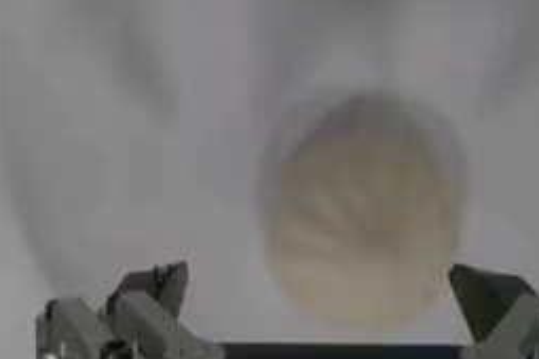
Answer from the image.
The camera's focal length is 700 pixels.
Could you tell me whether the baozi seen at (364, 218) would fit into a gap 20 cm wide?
Yep.
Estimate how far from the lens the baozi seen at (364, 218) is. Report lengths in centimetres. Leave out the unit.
29.7
